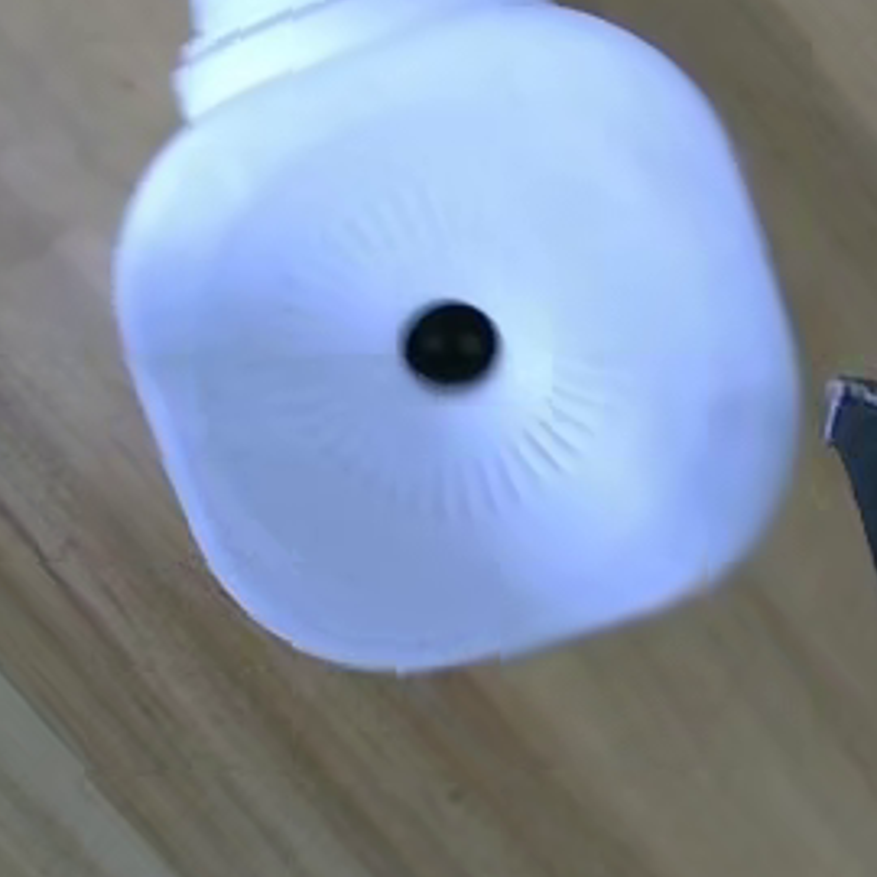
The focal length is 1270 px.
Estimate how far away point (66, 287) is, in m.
0.15
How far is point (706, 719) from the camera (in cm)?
15.7
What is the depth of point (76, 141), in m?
0.15
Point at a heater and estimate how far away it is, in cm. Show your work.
Position in the image: (453, 375)
Edges: (119, 264), (687, 79)
Size in pixels = sqrt((687 - 119)^2 + (264 - 79)^2) = 597 px
Physical size: about 4.8 cm
Distance = focal length * physical size / size in pixels = 1270 * 4.8 / 597 = 10.2 cm
